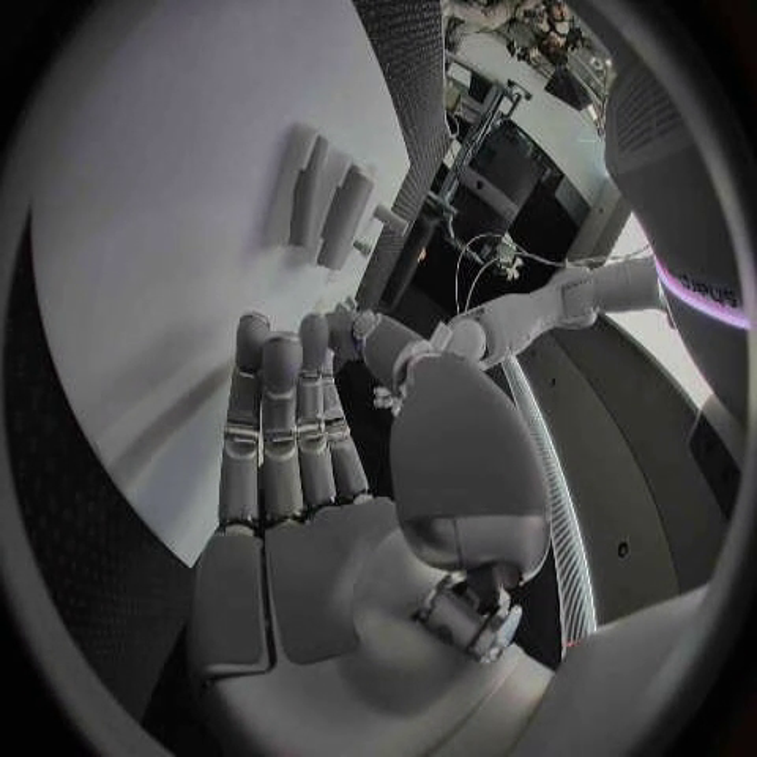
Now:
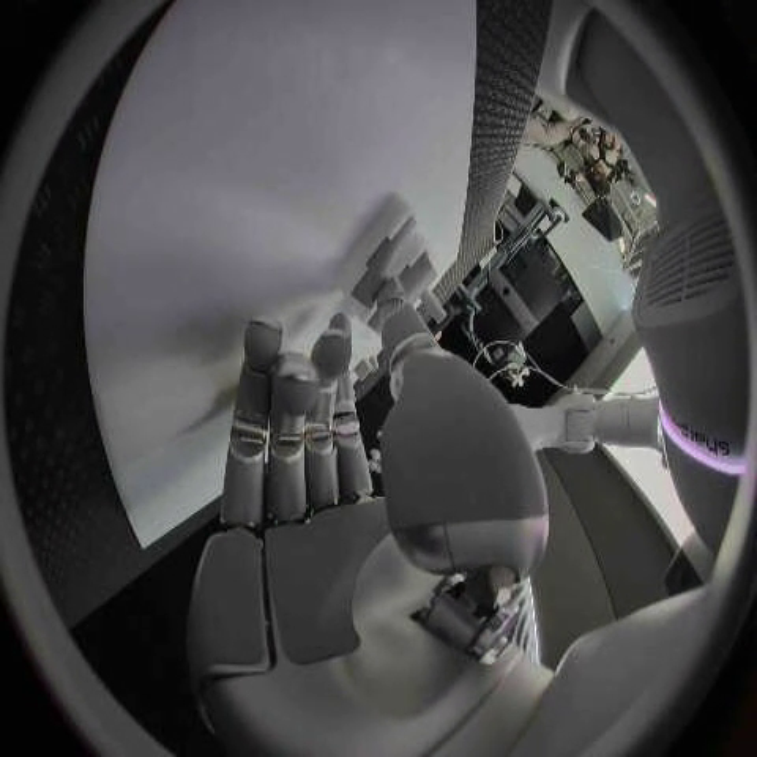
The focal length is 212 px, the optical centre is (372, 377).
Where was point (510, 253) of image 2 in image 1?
[475, 144]
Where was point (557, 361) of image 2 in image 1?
[547, 242]
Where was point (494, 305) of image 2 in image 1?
[469, 202]
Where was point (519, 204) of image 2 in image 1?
[473, 93]
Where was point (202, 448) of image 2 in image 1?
[205, 449]
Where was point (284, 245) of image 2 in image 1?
[198, 230]
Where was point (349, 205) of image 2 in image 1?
[249, 161]
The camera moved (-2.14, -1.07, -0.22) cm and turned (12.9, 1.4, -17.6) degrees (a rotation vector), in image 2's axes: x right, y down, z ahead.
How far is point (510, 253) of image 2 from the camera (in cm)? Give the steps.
Same point in image 1: (475, 144)
Lens distortion: too large to triangulate
Depth by eye: about 89.3 cm
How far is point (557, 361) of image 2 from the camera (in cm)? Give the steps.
Same point in image 1: (547, 242)
Lens distortion: too large to triangulate
Depth by eye: about 194.8 cm
